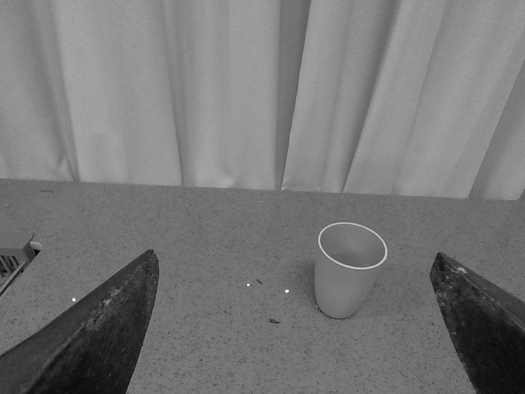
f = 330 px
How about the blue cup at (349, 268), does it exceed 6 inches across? No.
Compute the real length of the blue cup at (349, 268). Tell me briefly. I'd say 4.6 inches.
